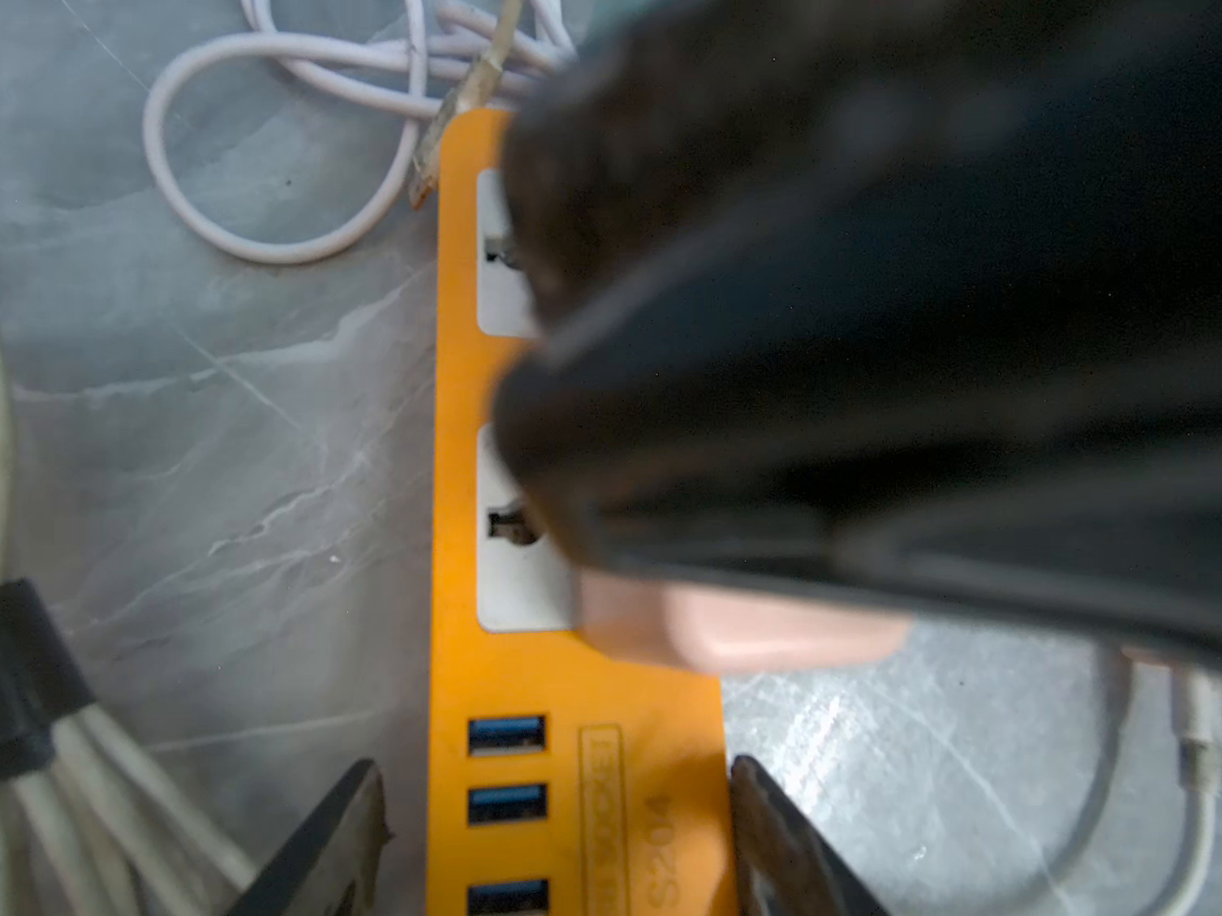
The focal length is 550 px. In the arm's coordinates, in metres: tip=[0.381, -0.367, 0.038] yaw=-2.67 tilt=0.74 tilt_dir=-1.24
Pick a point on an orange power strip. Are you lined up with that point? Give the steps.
Orange power strip: pixel (553, 692)
Spot straight below the gripper: (557, 786)
Offset right in the picture ≈ -0.002 m
Offset up in the picture ≈ 0.016 m
Picture right, in the arm's axes = (cos(yaw), sin(yaw)) = (cos(-2.67), sin(-2.67)) = (-0.891, -0.454)
Picture up, in the arm's axes = (-sin(yaw), cos(yaw)) = (0.454, -0.891)
Move = offset right × picture right + offset up × picture up = -0.002 × (-0.891, -0.454) + 0.016 × (0.454, -0.891) = (0.009, -0.013) m
Target = tip + move = (0.381, -0.367) + (0.009, -0.013) = (0.390, -0.380) m
Distance to move = √(0.009² + (-0.013)²) = 0.016 m
Lined up (within 0.02 m)? 0.016 < 0.02, so yes
